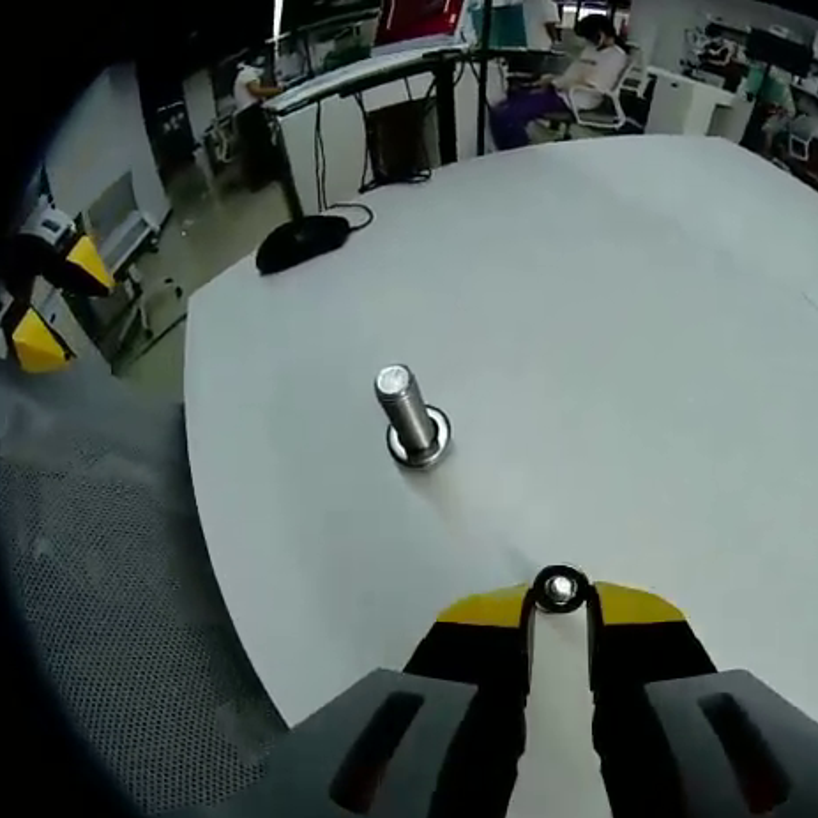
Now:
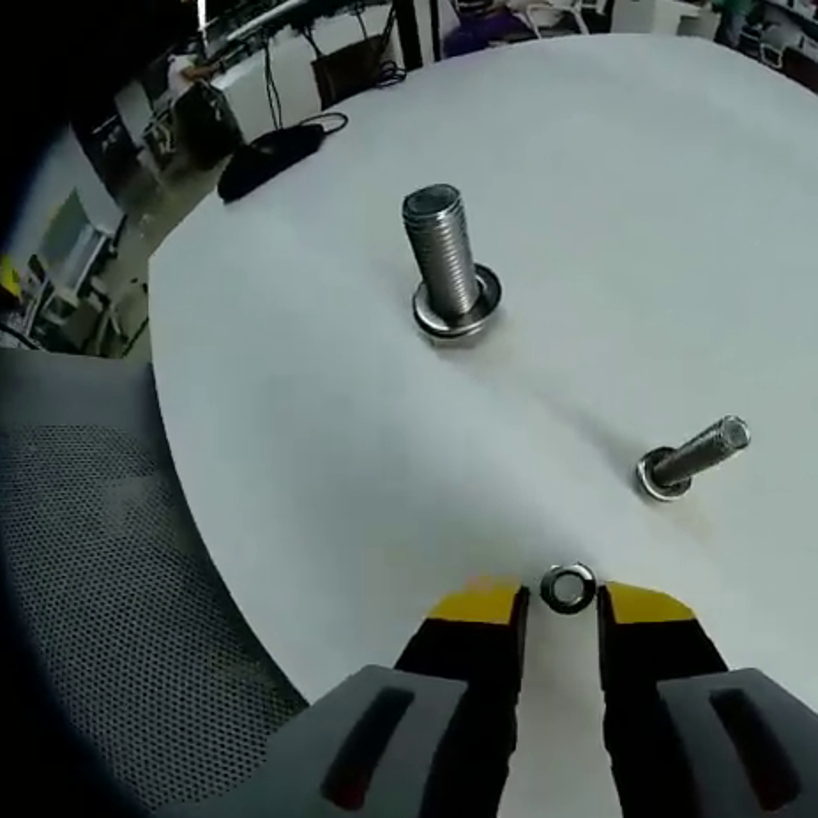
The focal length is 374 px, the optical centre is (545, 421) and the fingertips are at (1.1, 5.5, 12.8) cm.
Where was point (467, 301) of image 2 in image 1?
[425, 440]
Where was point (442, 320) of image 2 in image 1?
[406, 453]
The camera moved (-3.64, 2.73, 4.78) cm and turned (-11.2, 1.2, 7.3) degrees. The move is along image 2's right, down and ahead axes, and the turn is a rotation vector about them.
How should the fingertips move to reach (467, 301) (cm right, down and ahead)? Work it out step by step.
Same point in image 1: (425, 440)
Lens distortion: too large to triangulate
Depth by eye ≈ 13.3 cm
Right of the camera ≈ -2.9 cm
Down from the camera ≈ -4.5 cm
Offset = (right, down, depth) − fingertips = (-2.9, -4.5, 13.3) − (1.1, 5.5, 12.8) = (-4.0, -10.0, 0.5) cm
Would the fingertips close on that exact spot? no
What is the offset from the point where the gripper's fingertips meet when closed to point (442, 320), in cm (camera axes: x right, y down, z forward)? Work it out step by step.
Same point in image 1: (406, 453)
Lens distortion: too large to triangulate
Depth by eye ≈ 13.7 cm
Right of the camera ≈ -4.0 cm
Down from the camera ≈ -3.9 cm
Offset = (right, down, depth) − fingertips = (-4.0, -3.9, 13.7) − (1.1, 5.5, 12.8) = (-5.1, -9.4, 0.9) cm
Would the fingertips close on that exact spot? no
